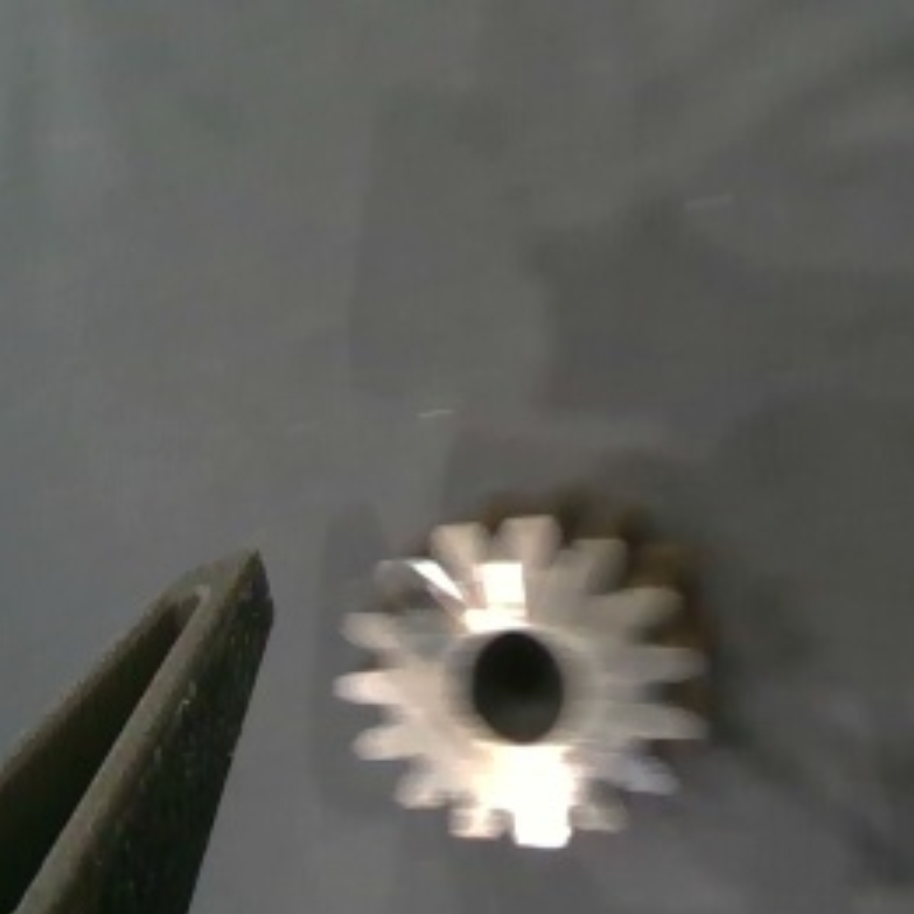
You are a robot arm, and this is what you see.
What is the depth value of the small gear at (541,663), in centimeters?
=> 14.5
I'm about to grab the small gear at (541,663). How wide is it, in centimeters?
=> 4.7
